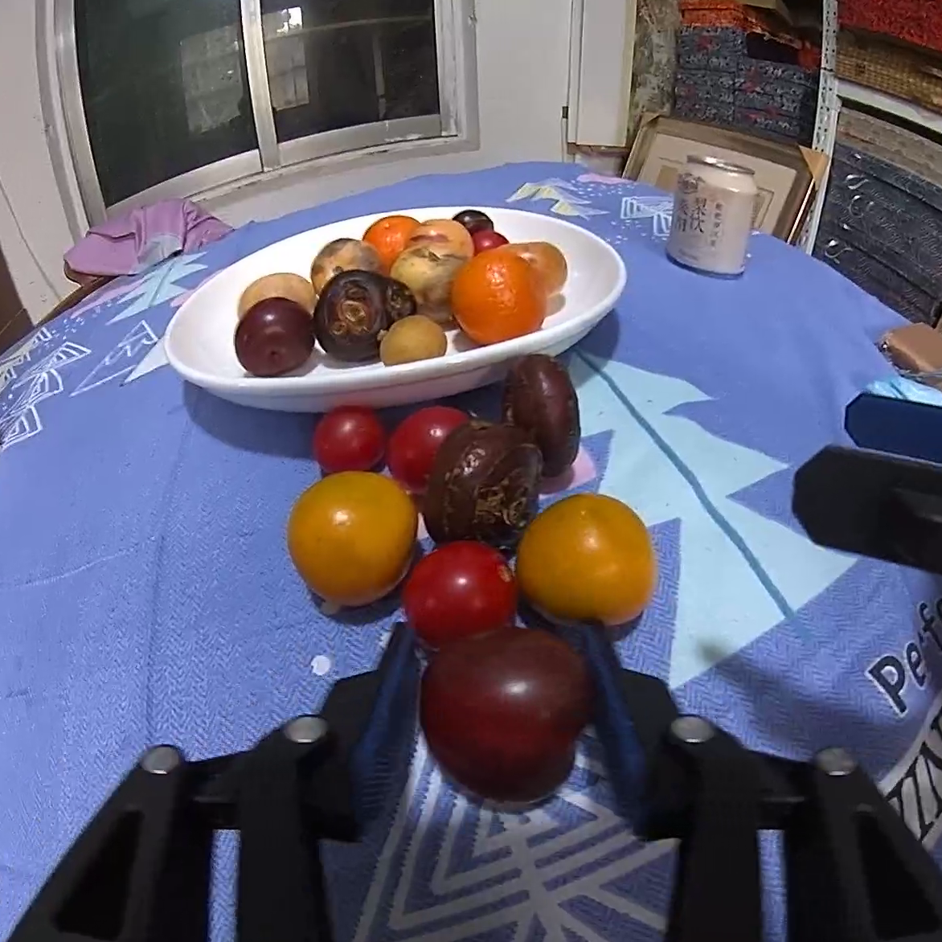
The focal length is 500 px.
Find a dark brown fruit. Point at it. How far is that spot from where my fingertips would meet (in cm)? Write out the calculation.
Where the fingertips would meet: pixel (495, 644), depth ≈ 13.1 cm
Dark brown fruit: pixel (484, 481), depth ≈ 13.6 cm
Ahead = object depth - fingertip depth = 13.6 - 13.1 = 0.5 cm
Right of the fingertips ≈ -0.3 cm
Down from the fingertips ≈ -4.4 cm
Total distance = √(ahead² + right² + down²) = √(0.5² + (-0.3)² + (-4.4)²) = 4.4 cm
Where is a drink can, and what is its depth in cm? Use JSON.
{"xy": [715, 194], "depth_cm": 27.2}
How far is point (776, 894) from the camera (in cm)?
8.1
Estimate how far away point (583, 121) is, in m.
1.160
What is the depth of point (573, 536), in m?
0.122
